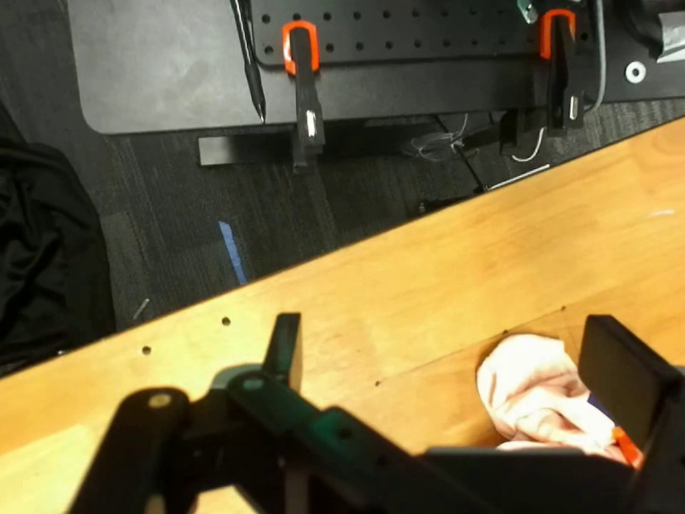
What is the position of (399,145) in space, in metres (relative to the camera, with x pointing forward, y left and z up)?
(1.404, -0.152, 0.298)

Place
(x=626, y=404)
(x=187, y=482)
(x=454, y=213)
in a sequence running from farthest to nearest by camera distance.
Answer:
(x=454, y=213)
(x=626, y=404)
(x=187, y=482)

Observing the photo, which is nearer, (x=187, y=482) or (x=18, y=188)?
(x=187, y=482)

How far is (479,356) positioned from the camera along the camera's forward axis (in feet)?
1.796

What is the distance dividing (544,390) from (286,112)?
1.184 feet

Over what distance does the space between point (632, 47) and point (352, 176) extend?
0.984m

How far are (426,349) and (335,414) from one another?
1.502 ft

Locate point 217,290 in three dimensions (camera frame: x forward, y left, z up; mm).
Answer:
(1430, 340, -91)

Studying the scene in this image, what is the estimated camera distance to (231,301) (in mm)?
514

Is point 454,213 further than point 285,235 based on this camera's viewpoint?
No

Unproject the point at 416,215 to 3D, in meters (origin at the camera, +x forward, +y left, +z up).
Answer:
(1.470, -0.207, 0.117)

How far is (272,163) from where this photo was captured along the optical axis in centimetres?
141.1

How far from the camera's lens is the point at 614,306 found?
1.837ft

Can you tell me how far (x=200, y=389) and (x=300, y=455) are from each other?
1.504 ft

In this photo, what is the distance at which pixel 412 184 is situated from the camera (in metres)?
1.459

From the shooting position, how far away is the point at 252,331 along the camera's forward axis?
0.519 meters

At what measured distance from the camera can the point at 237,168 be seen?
4.608 ft

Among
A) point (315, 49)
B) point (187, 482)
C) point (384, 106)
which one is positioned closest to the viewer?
point (187, 482)

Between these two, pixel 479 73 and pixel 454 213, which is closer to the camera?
pixel 479 73

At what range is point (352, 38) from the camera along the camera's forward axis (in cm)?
44.2

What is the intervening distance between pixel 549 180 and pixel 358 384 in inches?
11.35

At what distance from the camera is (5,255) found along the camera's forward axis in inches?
51.61

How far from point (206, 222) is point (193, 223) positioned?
3.4 cm
